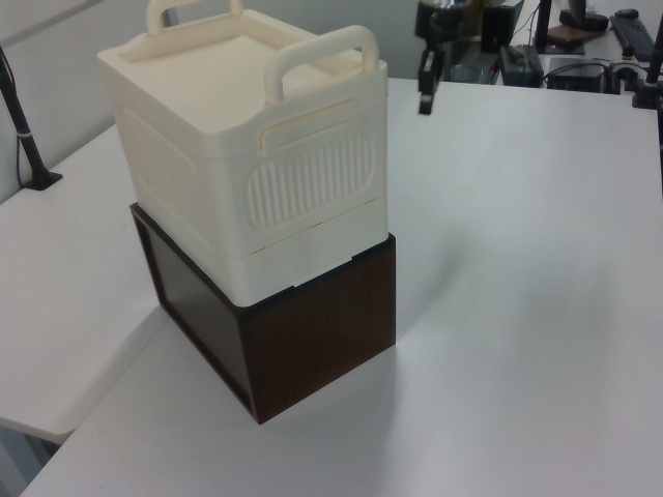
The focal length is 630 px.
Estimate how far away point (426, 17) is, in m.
0.982
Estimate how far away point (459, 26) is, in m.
0.991
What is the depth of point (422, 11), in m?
0.986
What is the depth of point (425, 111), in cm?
107.4
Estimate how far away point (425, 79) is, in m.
1.012
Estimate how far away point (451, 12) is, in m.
0.969
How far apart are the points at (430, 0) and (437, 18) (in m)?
0.030
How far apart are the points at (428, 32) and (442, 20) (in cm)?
2.9
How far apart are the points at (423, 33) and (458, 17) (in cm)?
5.8
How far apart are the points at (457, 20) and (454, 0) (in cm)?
3.5
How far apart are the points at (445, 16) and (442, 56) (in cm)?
6.7
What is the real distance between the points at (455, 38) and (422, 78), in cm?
7.8
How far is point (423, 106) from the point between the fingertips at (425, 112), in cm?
2.1
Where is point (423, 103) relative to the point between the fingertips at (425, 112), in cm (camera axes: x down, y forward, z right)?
-1.1, -2.1, -0.7
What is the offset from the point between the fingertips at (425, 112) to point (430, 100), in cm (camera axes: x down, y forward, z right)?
-1.5, -2.0, 0.6
